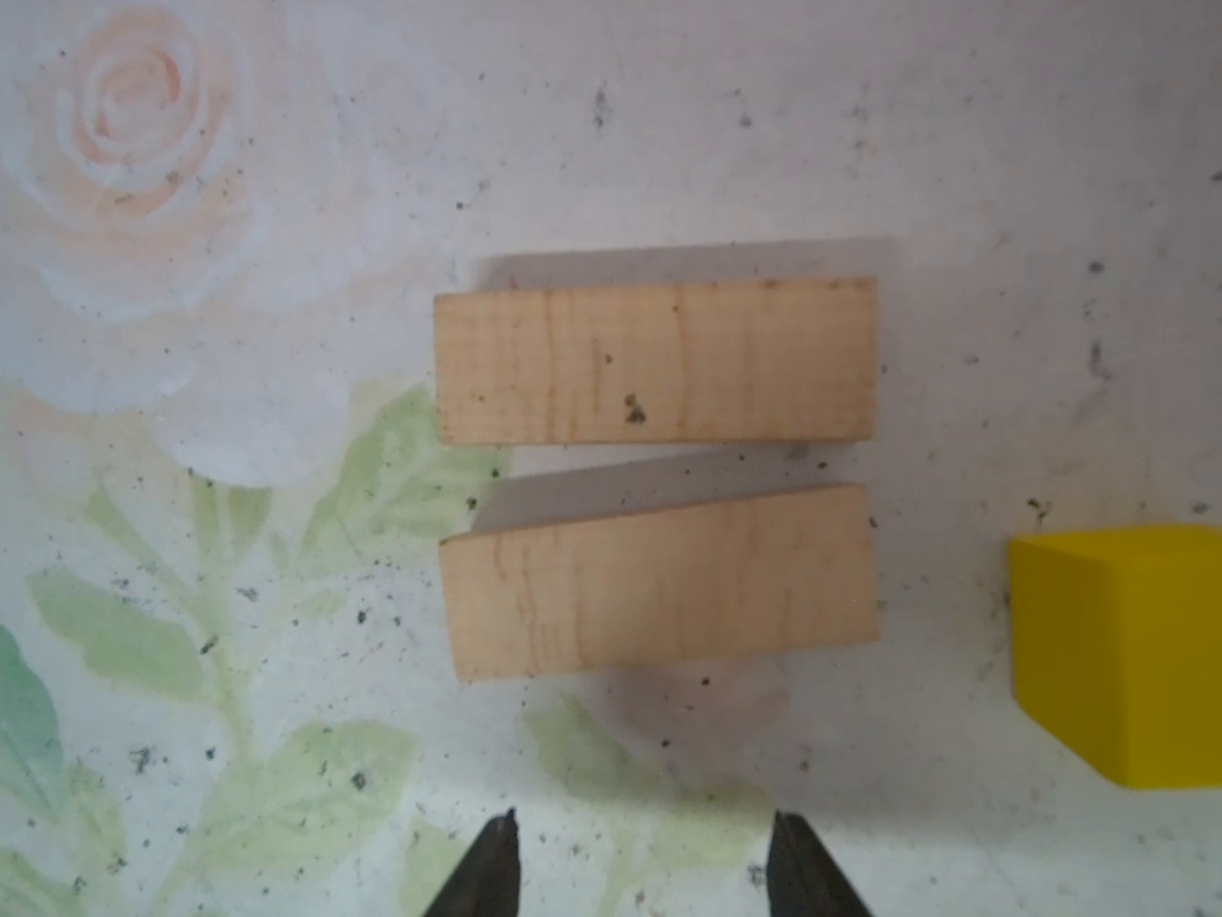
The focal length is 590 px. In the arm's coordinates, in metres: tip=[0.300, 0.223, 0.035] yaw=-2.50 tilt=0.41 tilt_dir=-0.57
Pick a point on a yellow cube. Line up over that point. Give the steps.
Yellow cube: at (1189, 657)
Going straight down, the gripper lands at: (656, 766)
Gap right in the picture ≈ 0.076 m
Gap up in the picture ≈ 0.033 m
Picture right, in the arm's axes = (cos(yaw), sin(yaw)) = (cos(-2.50), sin(-2.50)) = (-0.801, -0.598)
Picture up, in the arm's axes = (-sin(yaw), cos(yaw)) = (0.598, -0.801)
Move = gap right × picture right + gap up × picture up = 0.076 × (-0.801, -0.598) + 0.033 × (0.598, -0.801) = (-0.041, -0.072) m
New position = tip + move = (0.300, 0.223) + (-0.041, -0.072) = (0.259, 0.151) m
Distance to move = √((-0.041)² + (-0.072)²) = 0.083 m
Lined up already (within 0.02 m)? 0.083 ≥ 0.02, so no
